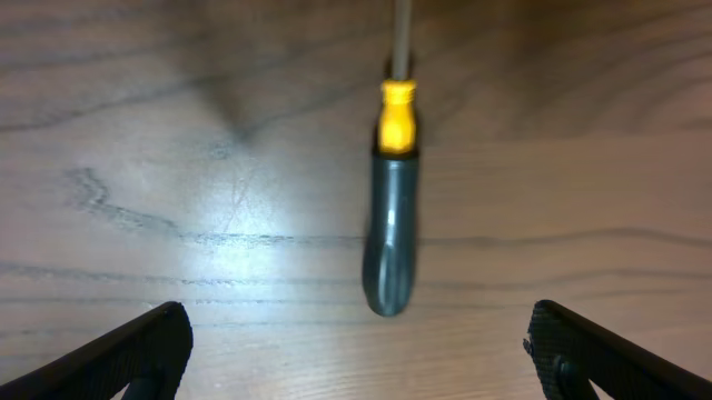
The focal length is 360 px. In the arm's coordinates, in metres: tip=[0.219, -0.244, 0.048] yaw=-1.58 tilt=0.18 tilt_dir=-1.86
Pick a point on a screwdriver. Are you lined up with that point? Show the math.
Screwdriver: at (389, 253)
Where the gripper would land: (328, 216)
Error right in the picture ~ 0.022 m
Error up in the picture ~ -0.008 m
Picture right, in the arm's axes = (cos(yaw), sin(yaw)) = (cos(-1.58), sin(-1.58)) = (-0.009, -1.000)
Picture up, in the arm's axes = (-sin(yaw), cos(yaw)) = (1.000, -0.009)
Move = error right * picture right + error up * picture up = 0.022 * (-0.009, -1.000) + (-0.008) * (1.000, -0.009) = (-0.008, -0.022) m
Target = tip + move = (0.219, -0.244) + (-0.008, -0.022) = (0.211, -0.266) m
Length of the move = sqrt((-0.008)**2 + (-0.022)**2) = 0.023 m
Lined up (within 0.02 m)? 0.023 >= 0.02, so no
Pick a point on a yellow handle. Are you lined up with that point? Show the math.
Yellow handle: at (396, 127)
Where the gripper would land: (328, 216)
Error right in the picture ~ 0.023 m
Error up in the picture ~ 0.041 m
Picture right, in the arm's axes = (cos(yaw), sin(yaw)) = (cos(-1.58), sin(-1.58)) = (-0.009, -1.000)
Picture up, in the arm's axes = (-sin(yaw), cos(yaw)) = (1.000, -0.009)
Move = error right * picture right + error up * picture up = 0.023 * (-0.009, -1.000) + 0.041 * (1.000, -0.009) = (0.041, -0.023) m
Target = tip + move = (0.219, -0.244) + (0.041, -0.023) = (0.260, -0.267) m
Length of the move = sqrt(0.041**2 + (-0.023)**2) = 0.047 m
Lined up (within 0.02 m)? 0.047 >= 0.02, so no
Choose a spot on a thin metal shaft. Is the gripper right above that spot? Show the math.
Thin metal shaft: at (402, 32)
Where the gripper would land: (328, 216)
Error right in the picture ~ 0.025 m
Error up in the picture ~ 0.069 m
Picture right, in the arm's axes = (cos(yaw), sin(yaw)) = (cos(-1.58), sin(-1.58)) = (-0.009, -1.000)
Picture up, in the arm's axes = (-sin(yaw), cos(yaw)) = (1.000, -0.009)
Move = error right * picture right + error up * picture up = 0.025 * (-0.009, -1.000) + 0.069 * (1.000, -0.009) = (0.069, -0.026) m
Target = tip + move = (0.219, -0.244) + (0.069, -0.026) = (0.288, -0.270) m
Length of the move = sqrt(0.069**2 + (-0.026)**2) = 0.074 m
Lined up (within 0.02 m)? 0.074 >= 0.02, so no
